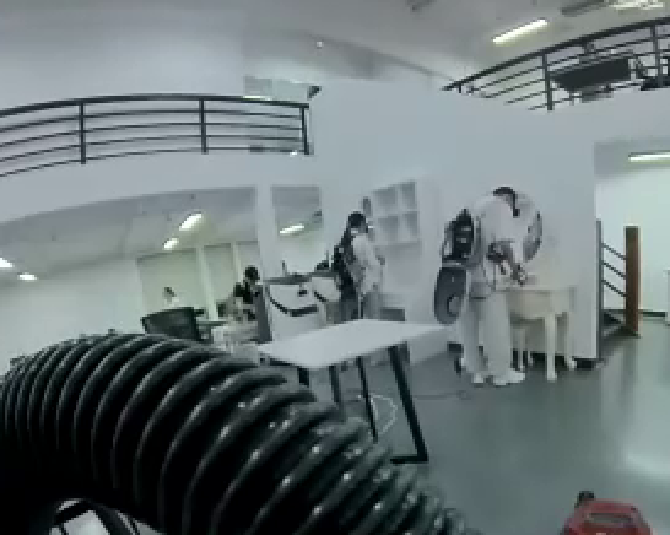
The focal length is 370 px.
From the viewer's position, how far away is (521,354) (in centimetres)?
302.0

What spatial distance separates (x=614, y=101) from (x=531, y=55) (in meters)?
1.464

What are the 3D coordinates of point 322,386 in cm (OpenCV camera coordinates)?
(-15.4, 114.9, 361.9)

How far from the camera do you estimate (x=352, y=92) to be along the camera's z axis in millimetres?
5167

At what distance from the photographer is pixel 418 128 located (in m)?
4.136

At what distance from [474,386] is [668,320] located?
3.473 m

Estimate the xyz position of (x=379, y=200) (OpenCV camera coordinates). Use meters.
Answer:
(0.498, -0.806, 4.569)

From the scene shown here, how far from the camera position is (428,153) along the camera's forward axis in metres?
4.017

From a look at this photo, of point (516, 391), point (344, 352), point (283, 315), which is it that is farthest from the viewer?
point (283, 315)

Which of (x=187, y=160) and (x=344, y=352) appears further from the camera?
(x=187, y=160)

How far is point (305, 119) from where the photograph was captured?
6257mm

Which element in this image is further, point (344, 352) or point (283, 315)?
point (283, 315)

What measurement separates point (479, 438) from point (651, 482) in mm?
1026

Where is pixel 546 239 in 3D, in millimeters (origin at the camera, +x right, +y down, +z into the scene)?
(1814, -337, 3012)

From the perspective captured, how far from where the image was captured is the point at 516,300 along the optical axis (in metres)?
2.782

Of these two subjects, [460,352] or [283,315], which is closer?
[460,352]

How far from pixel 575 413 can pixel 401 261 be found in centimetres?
269.8

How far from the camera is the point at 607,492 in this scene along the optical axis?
1.130m

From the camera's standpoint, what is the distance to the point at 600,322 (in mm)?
2707

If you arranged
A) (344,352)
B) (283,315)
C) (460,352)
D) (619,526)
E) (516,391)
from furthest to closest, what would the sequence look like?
(283,315)
(460,352)
(516,391)
(344,352)
(619,526)

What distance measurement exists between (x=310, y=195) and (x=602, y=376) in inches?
196.18

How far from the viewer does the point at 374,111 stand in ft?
15.600

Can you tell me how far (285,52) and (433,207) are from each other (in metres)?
4.529
